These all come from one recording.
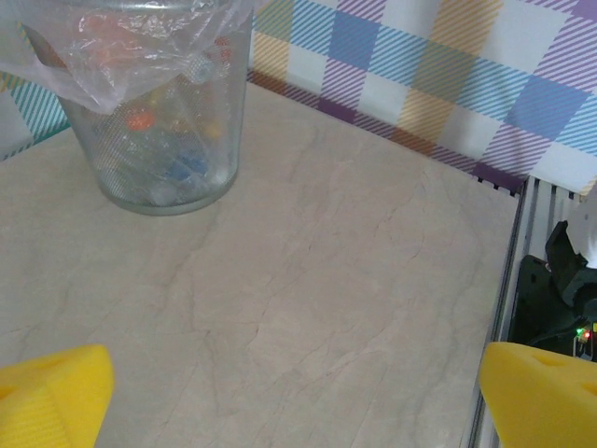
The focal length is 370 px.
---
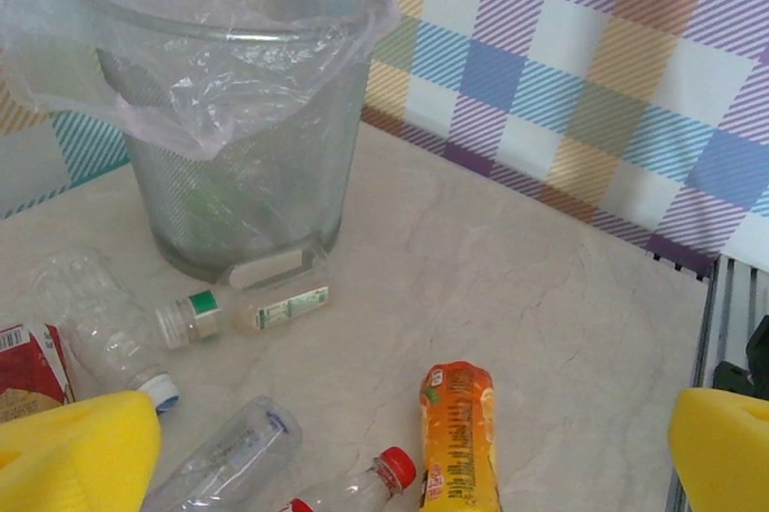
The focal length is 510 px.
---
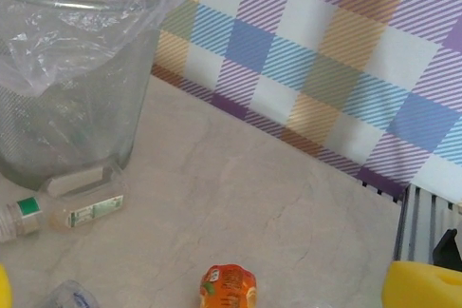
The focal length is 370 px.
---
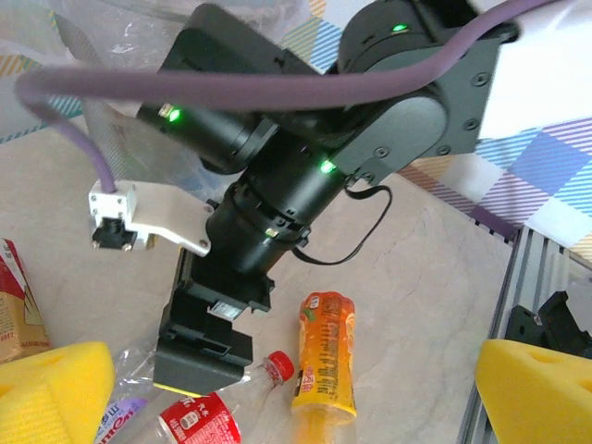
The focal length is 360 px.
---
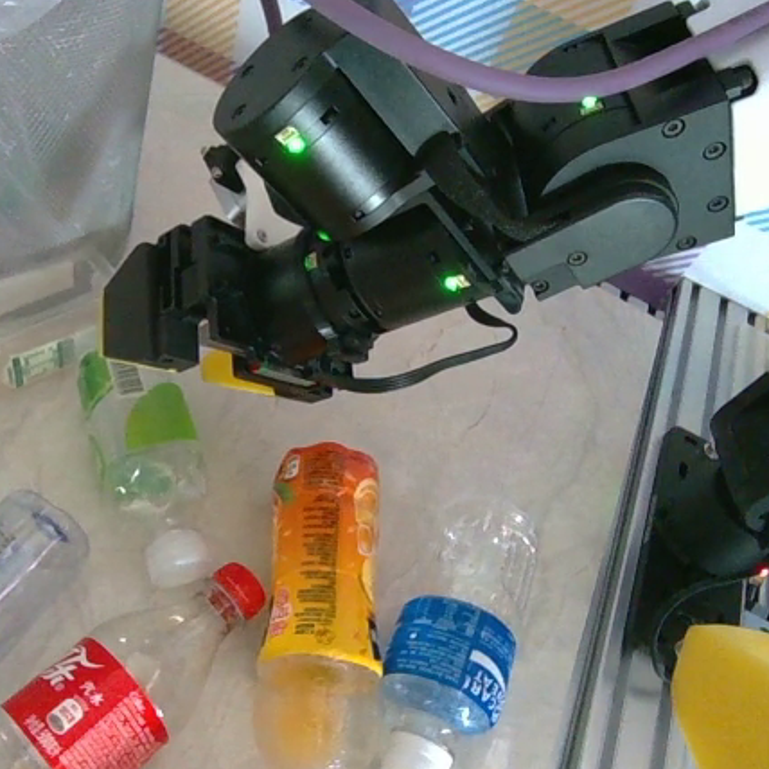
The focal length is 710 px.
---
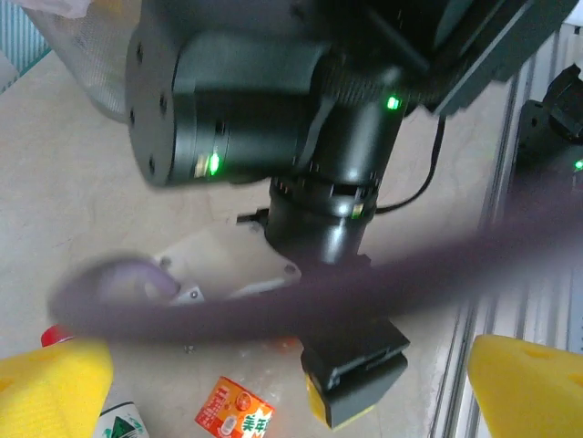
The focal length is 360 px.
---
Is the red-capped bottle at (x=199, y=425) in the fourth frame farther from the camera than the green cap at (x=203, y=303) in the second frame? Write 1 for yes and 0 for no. 0
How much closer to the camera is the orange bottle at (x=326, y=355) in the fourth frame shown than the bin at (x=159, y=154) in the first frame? 7.4 cm
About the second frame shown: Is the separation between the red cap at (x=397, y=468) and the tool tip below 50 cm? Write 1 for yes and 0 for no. 1
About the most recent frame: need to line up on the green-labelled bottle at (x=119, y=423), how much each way 13.4 cm to the left, 20.0 cm down
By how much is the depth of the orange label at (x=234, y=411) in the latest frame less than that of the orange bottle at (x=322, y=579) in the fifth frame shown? 6.6 cm
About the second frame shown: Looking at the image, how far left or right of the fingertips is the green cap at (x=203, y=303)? 18.1 cm to the left
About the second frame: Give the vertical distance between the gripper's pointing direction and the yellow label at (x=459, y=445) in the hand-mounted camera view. 23.9 cm down
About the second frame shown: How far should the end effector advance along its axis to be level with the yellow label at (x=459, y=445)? 19.8 cm
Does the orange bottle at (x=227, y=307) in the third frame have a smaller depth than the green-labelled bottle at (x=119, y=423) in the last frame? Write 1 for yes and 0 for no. 0
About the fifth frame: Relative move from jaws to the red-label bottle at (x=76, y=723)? 9.9 cm to the left, 17.5 cm down, 13.4 cm forward
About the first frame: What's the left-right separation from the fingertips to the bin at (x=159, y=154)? 15.9 cm to the left
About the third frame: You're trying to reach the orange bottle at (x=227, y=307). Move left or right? right
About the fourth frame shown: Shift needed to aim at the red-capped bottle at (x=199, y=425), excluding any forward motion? 7.5 cm to the left, 20.3 cm down
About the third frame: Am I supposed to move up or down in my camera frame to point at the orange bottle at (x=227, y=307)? down
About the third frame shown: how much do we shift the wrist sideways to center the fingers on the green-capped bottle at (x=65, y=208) 15.5 cm to the left
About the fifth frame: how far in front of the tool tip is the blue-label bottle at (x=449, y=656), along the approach 18.6 cm
